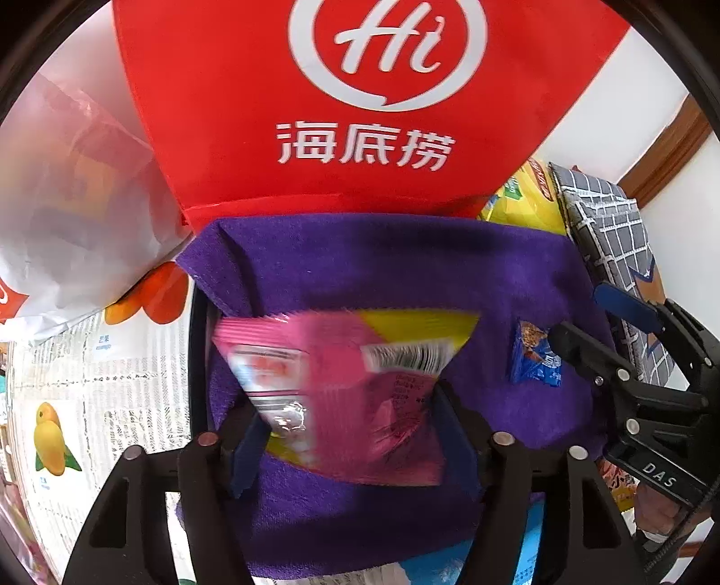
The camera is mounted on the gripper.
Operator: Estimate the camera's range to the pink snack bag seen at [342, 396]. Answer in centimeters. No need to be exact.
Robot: About 9 centimeters.
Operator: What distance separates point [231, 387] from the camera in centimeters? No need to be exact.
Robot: About 13 centimeters.
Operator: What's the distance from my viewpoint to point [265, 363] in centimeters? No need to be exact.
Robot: About 9 centimeters.
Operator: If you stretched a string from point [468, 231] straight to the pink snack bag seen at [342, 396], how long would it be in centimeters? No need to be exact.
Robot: About 16 centimeters.
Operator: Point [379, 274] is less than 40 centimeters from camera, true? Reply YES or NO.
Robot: YES.
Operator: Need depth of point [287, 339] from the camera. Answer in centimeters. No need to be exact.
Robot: About 9 centimeters.
